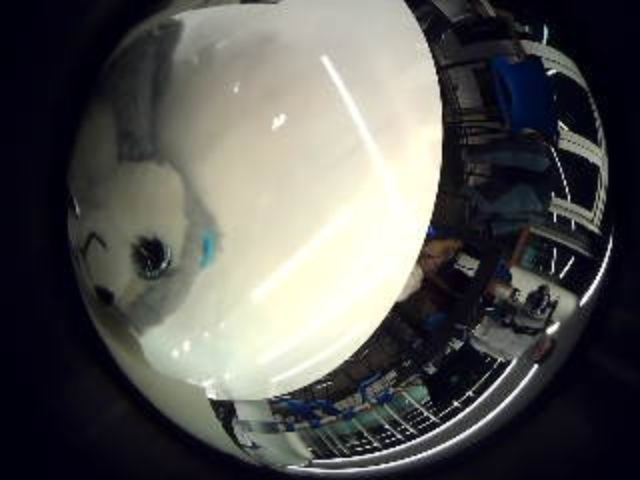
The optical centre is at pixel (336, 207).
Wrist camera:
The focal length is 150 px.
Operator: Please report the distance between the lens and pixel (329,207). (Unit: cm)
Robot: 9.4
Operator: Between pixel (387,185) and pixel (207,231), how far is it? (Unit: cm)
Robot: 12.2
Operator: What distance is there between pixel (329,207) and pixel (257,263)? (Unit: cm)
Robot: 5.8
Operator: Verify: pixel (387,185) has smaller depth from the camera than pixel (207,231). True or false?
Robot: False
